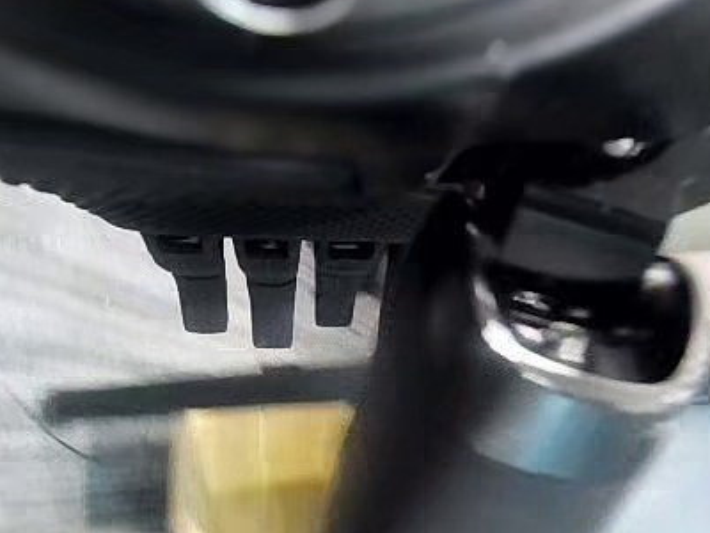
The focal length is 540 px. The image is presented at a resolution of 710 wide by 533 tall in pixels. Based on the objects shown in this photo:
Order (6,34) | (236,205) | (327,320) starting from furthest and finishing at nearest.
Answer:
(327,320) > (236,205) > (6,34)

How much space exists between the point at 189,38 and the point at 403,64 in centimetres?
1.9

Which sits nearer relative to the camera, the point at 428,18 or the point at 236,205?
the point at 428,18

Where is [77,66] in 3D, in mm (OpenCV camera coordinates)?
(-25, -17, 49)

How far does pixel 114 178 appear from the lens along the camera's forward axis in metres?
0.063

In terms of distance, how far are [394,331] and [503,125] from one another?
2.4 cm

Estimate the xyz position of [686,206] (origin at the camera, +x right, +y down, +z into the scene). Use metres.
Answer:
(0.041, -0.007, 0.070)

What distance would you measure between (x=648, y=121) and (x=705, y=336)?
0.077 ft

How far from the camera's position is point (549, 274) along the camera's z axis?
62 millimetres

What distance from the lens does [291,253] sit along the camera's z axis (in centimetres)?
13.9

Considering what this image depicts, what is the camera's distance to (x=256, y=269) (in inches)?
5.76

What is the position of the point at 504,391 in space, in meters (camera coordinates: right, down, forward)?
(0.014, 0.012, 0.050)

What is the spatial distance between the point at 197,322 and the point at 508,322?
0.151 m

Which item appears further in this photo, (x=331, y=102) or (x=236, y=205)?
(x=236, y=205)

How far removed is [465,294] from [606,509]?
0.028m

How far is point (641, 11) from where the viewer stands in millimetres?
50

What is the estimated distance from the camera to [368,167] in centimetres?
6.2

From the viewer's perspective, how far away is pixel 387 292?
6.6 centimetres

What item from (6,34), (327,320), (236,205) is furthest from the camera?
(327,320)

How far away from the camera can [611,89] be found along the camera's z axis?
56mm

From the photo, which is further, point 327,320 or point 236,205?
point 327,320

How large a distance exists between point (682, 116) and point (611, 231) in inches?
0.54

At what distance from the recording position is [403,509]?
0.191 ft
